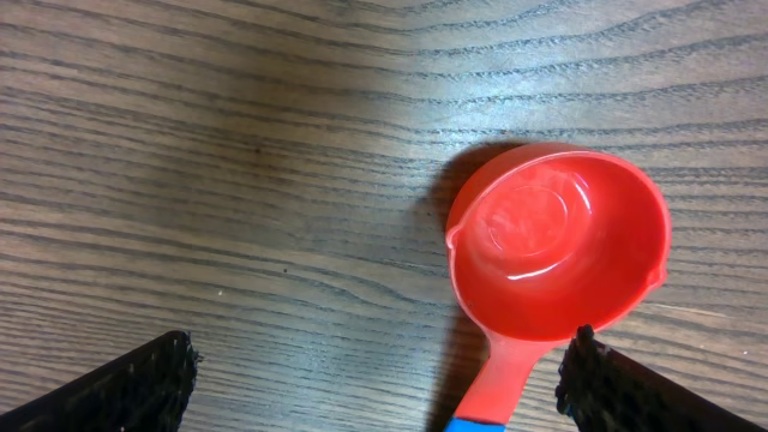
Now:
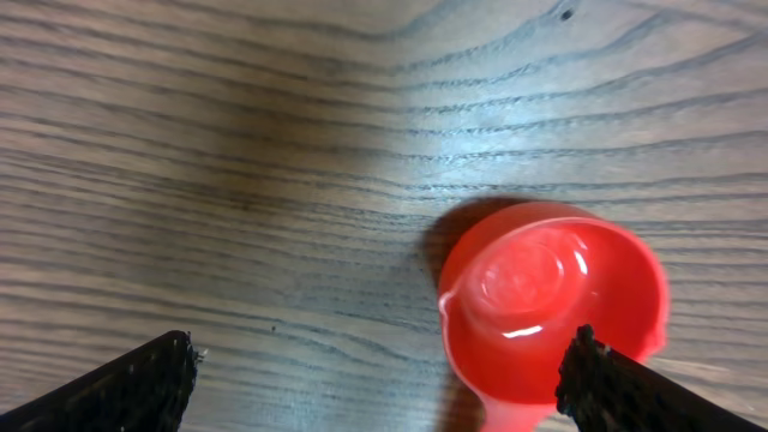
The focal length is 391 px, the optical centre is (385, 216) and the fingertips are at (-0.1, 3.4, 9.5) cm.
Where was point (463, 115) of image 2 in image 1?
[473, 58]
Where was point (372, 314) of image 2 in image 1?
[381, 257]
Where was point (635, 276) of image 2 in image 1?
[640, 214]
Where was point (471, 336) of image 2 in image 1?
[477, 277]
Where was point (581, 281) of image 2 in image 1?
[586, 222]
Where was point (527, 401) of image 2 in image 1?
[532, 339]
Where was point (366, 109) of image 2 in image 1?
[377, 52]
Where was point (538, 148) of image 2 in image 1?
[547, 92]
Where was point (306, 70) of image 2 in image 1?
[316, 10]
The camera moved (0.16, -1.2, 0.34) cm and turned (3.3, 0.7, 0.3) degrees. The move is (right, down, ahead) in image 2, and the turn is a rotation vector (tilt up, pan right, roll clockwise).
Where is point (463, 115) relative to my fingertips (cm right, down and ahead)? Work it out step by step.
In image 1: (473, 58)
Lens distortion: small
Without the rotation = (473, 58) rotated by (-3.3, -0.7, -0.3) degrees = (465, 84)
Shift in y = 84 - 115 = -31 px
Pixels from centre = 84 - 216 = -132 px
Depth = (focal length * move down - pixels from centre * move ahead) / shift = (391 * (-1.2) - (-132) * 0.34) / (-31) = (-469.2 - (-44.88)) / (-31) = -424.32 / (-31) = 13.7 cm
Right of the camera = (x - centre x) * depth / focal length = (463 - 385) * 13.7 / 391 = 2.7 cm
Down from the camera = (y - centre y) * depth / focal length = (115 - 216) * 13.7 / 391 = -3.5 cm
From the fingertips = (right, down, depth) - fingertips = (2.7, -3.5, 13.7) - (-0.1, 3.4, 9.5) = (2.8, -6.9, 4.2) cm
Between the fingers? no
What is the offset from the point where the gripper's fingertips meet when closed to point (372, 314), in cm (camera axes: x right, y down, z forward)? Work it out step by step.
In image 1: (381, 257)
Lens distortion: small
Without the rotation = (381, 257) rotated by (-3.3, -0.7, -0.3) degrees = (376, 280)
Shift in y = 280 - 314 = -34 px
Pixels from centre = 280 - 216 = 64 px
Depth = (focal length * move down - pixels from centre * move ahead) / shift = (391 * (-1.2) - 64 * 0.34) / (-34) = (-469.2 - 21.76) / (-34) = -490.96 / (-34) = 14.4 cm
Right of the camera = (x - centre x) * depth / focal length = (372 - 385) * 14.4 / 391 = -0.5 cm
Down from the camera = (y - centre y) * depth / focal length = (314 - 216) * 14.4 / 391 = 3.6 cm
From the fingertips = (right, down, depth) - fingertips = (-0.5, 3.6, 14.4) - (-0.1, 3.4, 9.5) = (-0.4, 0.2, 4.9) cm
Between the fingers? no
